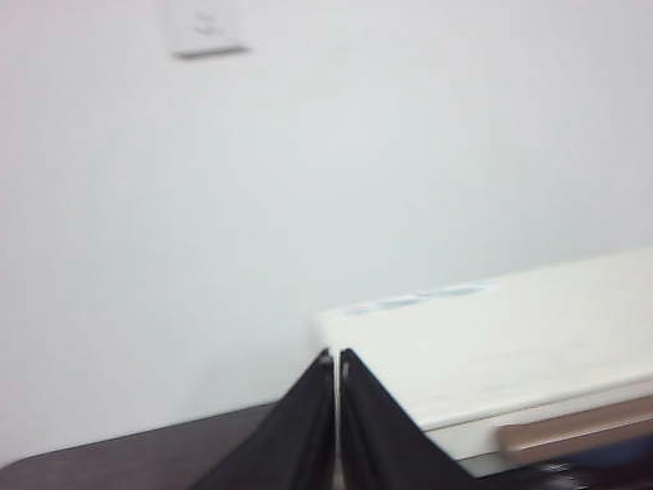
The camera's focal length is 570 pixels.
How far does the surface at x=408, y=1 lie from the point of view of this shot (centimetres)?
approximately 67.4 cm

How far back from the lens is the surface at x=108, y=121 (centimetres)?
approximately 65.8 cm

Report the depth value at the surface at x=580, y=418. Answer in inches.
approximately 13.5 in

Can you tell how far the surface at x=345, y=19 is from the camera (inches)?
approximately 26.3 in

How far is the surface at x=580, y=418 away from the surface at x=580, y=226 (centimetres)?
approximately 49.7 cm

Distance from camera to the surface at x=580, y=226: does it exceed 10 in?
yes

